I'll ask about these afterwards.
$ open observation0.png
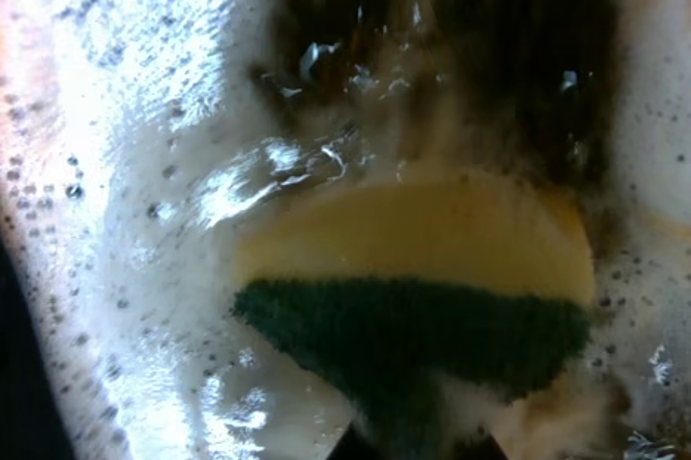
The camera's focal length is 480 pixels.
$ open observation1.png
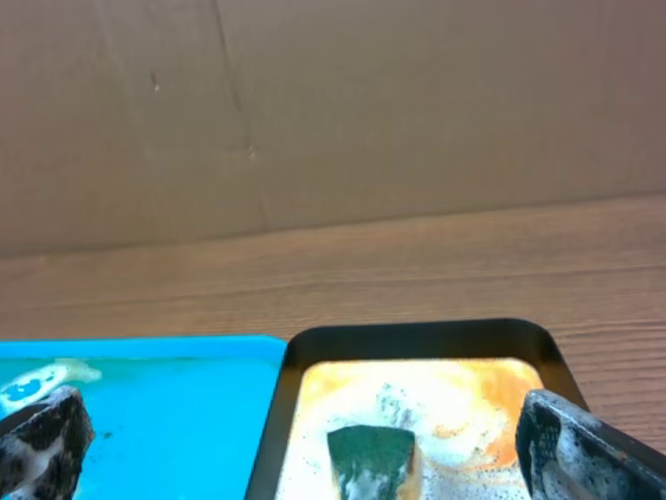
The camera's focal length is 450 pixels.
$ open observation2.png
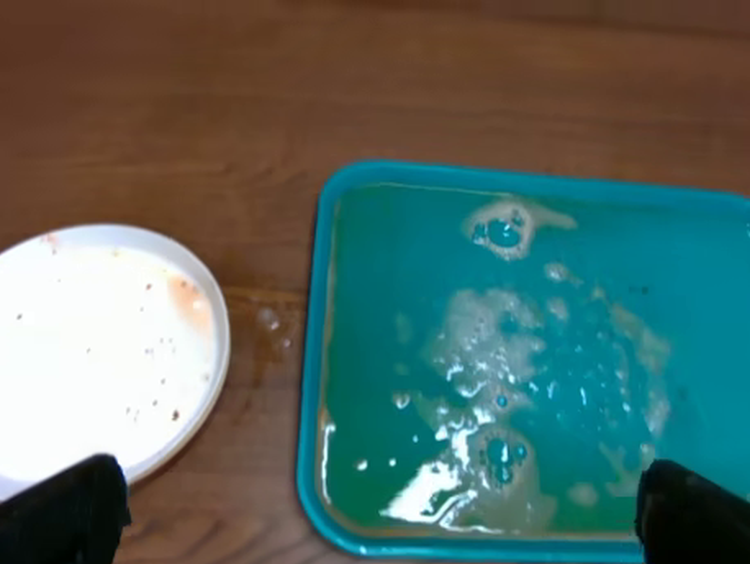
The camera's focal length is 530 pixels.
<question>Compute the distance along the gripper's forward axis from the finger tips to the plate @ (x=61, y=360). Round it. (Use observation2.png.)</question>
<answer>22 cm.</answer>
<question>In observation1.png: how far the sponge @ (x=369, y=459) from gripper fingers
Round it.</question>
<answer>18 cm.</answer>
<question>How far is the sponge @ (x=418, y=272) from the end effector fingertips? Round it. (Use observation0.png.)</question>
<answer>4 cm.</answer>
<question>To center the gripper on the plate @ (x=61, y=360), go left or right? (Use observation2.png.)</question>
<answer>Left.</answer>
